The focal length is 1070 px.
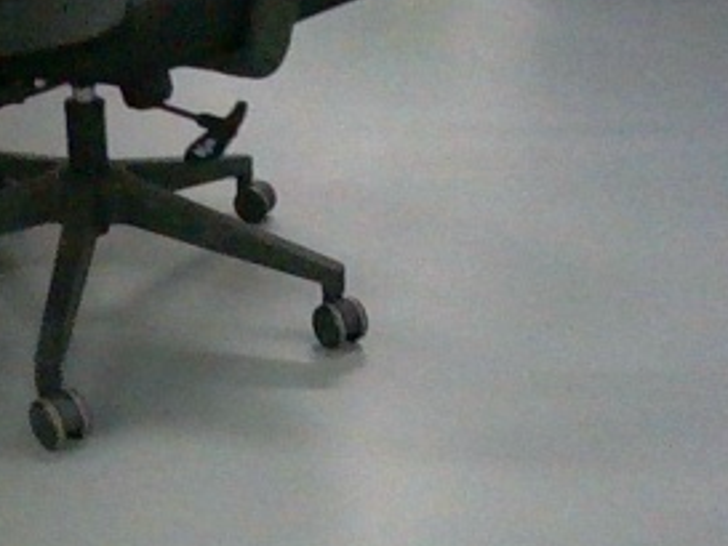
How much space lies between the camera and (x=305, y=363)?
1.23 meters

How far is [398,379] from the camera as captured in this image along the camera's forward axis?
3.990 ft

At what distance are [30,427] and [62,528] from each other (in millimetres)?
171

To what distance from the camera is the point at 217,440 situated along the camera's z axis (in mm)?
1084

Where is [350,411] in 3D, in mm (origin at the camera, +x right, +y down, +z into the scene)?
(-16, 150, 1148)

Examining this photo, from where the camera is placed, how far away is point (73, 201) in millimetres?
1218

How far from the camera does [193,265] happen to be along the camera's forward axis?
1.44 meters

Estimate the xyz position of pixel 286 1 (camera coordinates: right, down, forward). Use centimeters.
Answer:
(-7.8, -26.3, 106.0)

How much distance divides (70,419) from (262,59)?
0.41m

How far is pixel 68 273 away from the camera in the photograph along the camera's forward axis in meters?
1.14

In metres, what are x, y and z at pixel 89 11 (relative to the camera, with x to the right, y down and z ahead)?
(-0.242, -0.230, 0.934)

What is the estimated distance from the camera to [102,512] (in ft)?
3.18

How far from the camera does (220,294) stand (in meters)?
1.37

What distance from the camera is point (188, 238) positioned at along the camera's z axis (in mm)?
1272
